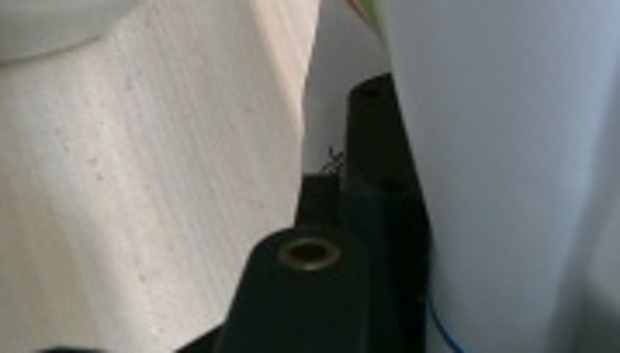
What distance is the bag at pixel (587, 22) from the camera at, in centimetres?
5.2 centimetres
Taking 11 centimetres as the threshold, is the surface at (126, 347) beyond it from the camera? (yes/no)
Yes
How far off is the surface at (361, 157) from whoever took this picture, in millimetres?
85 millimetres
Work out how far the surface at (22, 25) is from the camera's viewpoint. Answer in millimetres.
161 millimetres
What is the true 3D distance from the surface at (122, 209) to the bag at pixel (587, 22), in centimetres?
16.1 centimetres
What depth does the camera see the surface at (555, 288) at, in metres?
0.066 metres
